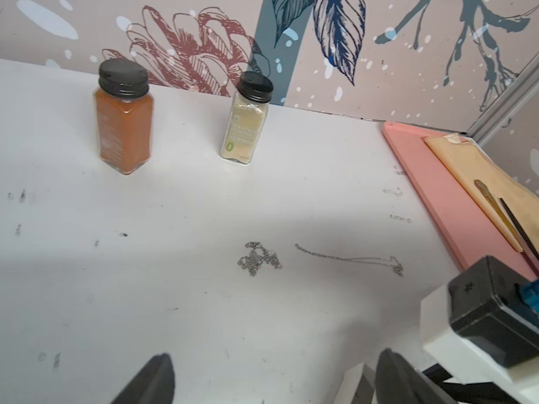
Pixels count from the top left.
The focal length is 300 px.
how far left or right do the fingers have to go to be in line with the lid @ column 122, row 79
Left 13.8 centimetres
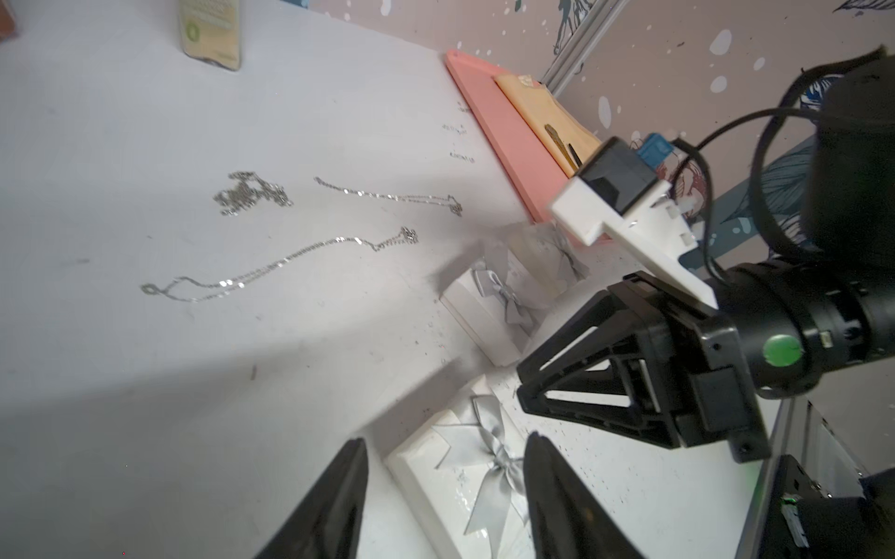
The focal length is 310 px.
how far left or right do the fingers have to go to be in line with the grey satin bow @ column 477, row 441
Right 1.8 centimetres
